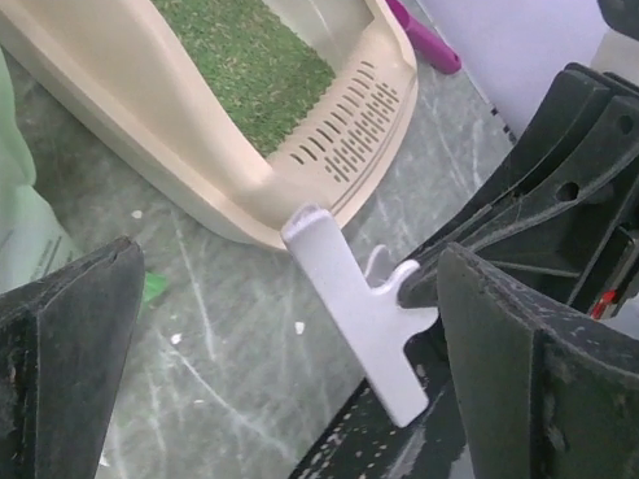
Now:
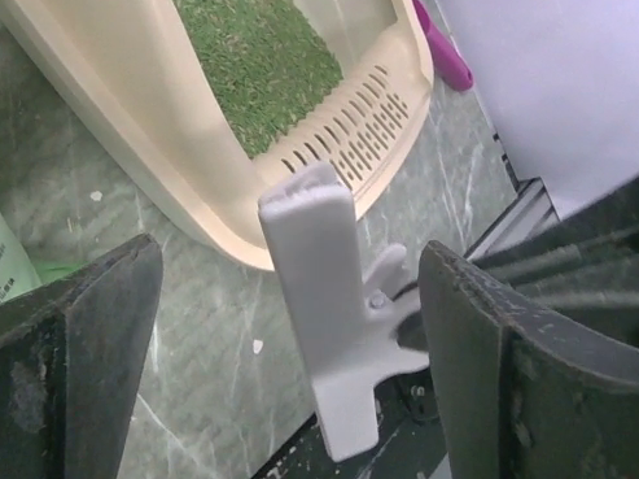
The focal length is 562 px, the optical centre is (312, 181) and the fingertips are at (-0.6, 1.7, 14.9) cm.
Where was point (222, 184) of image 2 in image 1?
[246, 186]
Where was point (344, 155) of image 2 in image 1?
[345, 142]
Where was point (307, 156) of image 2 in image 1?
[312, 148]
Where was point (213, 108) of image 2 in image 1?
[224, 118]
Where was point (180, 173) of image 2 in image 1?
[209, 181]
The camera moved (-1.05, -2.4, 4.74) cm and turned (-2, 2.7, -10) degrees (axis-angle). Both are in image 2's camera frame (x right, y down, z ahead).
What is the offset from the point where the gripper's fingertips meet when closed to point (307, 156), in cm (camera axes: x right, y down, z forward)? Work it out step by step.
Match in image 1: (312, 148)
Lens distortion: small
Corrected for the turn = (312, 148) rotated by (2, -2.7, 10) degrees = (293, 127)
Disparity in y = 127 - 156 = -29 px
Pixels from centre = 127 - 181 = -54 px
Depth = (focal length * move down - pixels from centre * move ahead) / disparity = (562 * (-2.4) - (-54) * 4.74) / (-29) = (-1348.8 - (-255.96)) / (-29) = -1092.84 / (-29) = 37.7 cm
Right of the camera = (x - centre x) * depth / focal length = (307 - 312) * 37.7 / 562 = -0.3 cm
Down from the camera = (y - centre y) * depth / focal length = (156 - 181) * 37.7 / 562 = -1.7 cm
Offset = (right, down, depth) - fingertips = (-0.3, -1.7, 37.7) - (-0.6, 1.7, 14.9) = (0.3, -3.4, 22.8) cm
Between the fingers? no
